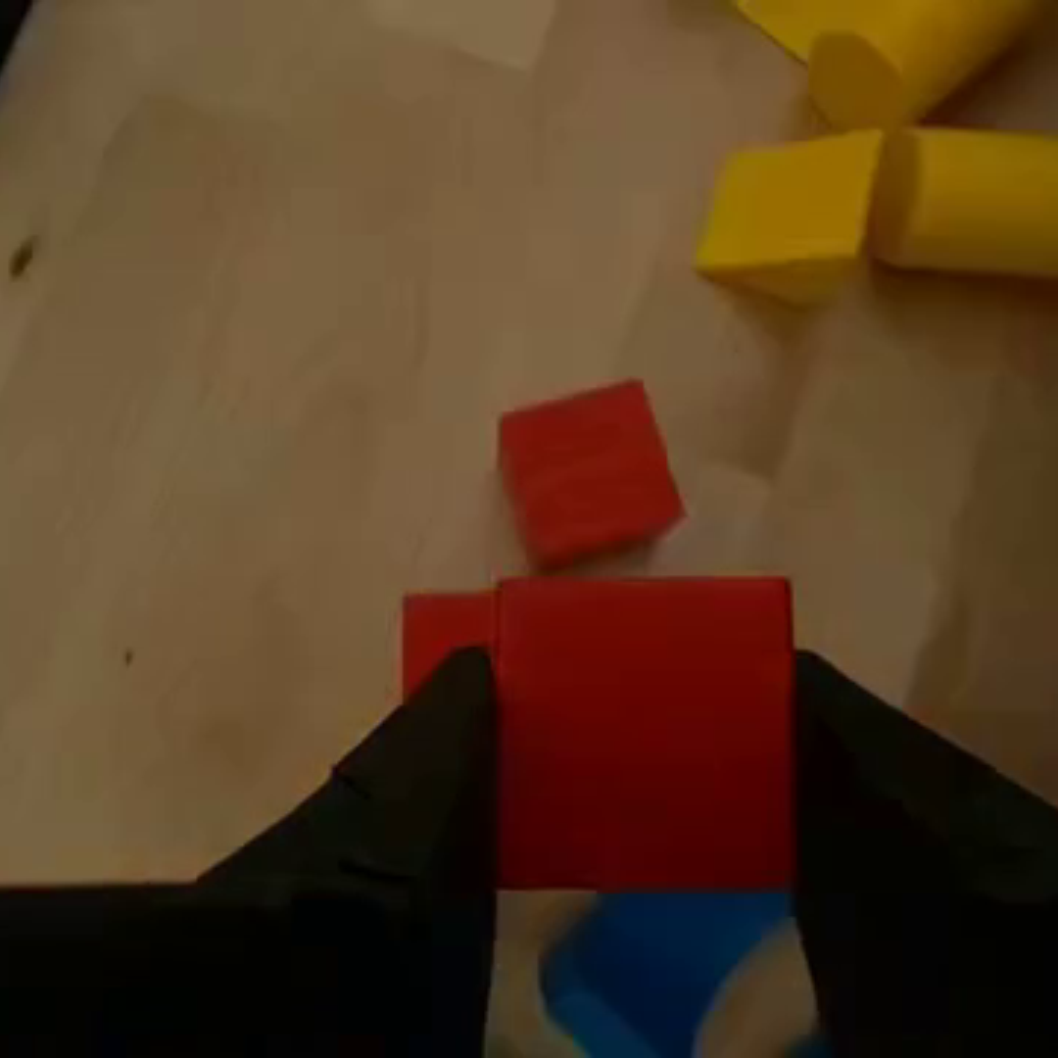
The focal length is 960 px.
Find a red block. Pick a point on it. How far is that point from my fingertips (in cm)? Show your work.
Where the fingertips would meet: pixel (624, 696), depth ≈ 10.9 cm
Red block: pixel (589, 480), depth ≈ 19.2 cm
Ahead = object depth - fingertip depth = 19.2 - 10.9 = 8.3 cm
Right of the fingertips ≈ 0.1 cm
Down from the fingertips ≈ -2.9 cm
Total distance = sqrt(ahead^2 + right^2 + down^2) = sqrt(8.3^2 + 0.1^2 + (-2.9)^2) = 8.8 cm
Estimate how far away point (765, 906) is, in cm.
19.0
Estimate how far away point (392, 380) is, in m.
0.22
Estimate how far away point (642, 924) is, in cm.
19.0
